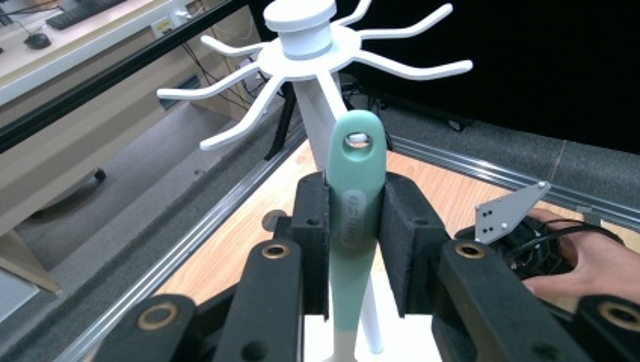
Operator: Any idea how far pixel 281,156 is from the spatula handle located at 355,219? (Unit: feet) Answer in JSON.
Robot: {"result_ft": 5.2}
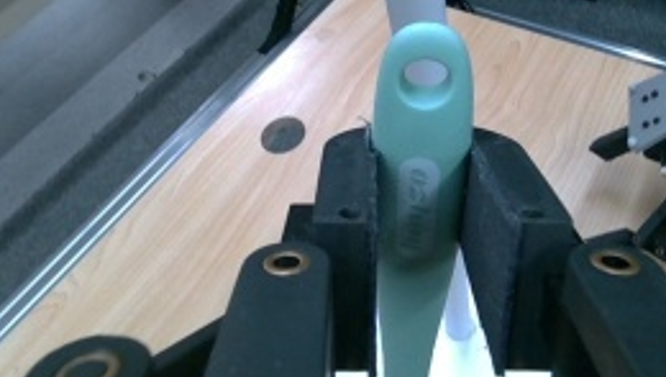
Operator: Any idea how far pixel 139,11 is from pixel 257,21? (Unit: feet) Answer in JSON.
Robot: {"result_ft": 1.5}
